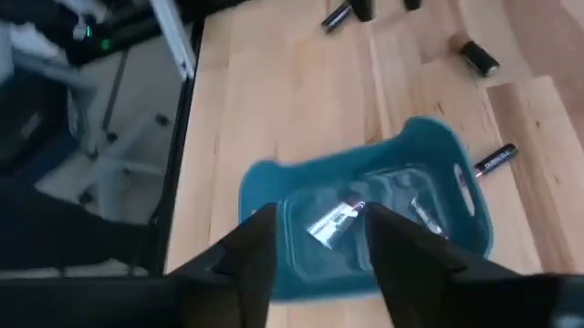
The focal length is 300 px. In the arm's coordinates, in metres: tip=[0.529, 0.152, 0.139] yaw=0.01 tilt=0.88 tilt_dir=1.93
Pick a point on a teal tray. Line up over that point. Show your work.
Teal tray: at (414, 165)
Spot straight below the gripper: (381, 264)
Error right in the picture ≈ 0.036 m
Error up in the picture ≈ 0.071 m
Picture right, in the arm's axes = (cos(yaw), sin(yaw)) = (cos(0.01), sin(0.01)) = (1.000, 0.010)
Picture up, in the arm's axes = (-sin(yaw), cos(yaw)) = (-0.010, 1.000)
Move = error right · picture right + error up · picture up = 0.036 · (1.000, 0.010) + 0.071 · (-0.010, 1.000) = (0.035, 0.071) m
Target = tip + move = (0.529, 0.152) + (0.035, 0.071) = (0.564, 0.223) m
Length of the move = √(0.035² + 0.071²) = 0.079 m
Lined up to begin with (within 0.02 m)? 0.079 ≥ 0.02, so no
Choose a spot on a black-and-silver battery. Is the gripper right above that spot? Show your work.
Black-and-silver battery: at (481, 60)
Spot straight below the gripper: (381, 264)
Error right in the picture ≈ 0.103 m
Error up in the picture ≈ 0.156 m
Picture right, in the arm's axes = (cos(yaw), sin(yaw)) = (cos(0.01), sin(0.01)) = (1.000, 0.010)
Picture up, in the arm's axes = (-sin(yaw), cos(yaw)) = (-0.010, 1.000)
Move = error right · picture right + error up · picture up = 0.103 · (1.000, 0.010) + 0.156 · (-0.010, 1.000) = (0.101, 0.157) m
Target = tip + move = (0.529, 0.152) + (0.101, 0.157) = (0.630, 0.309) m
Length of the move = √(0.101² + 0.157²) = 0.187 m
Lined up (within 0.02 m)? 0.187 ≥ 0.02, so no
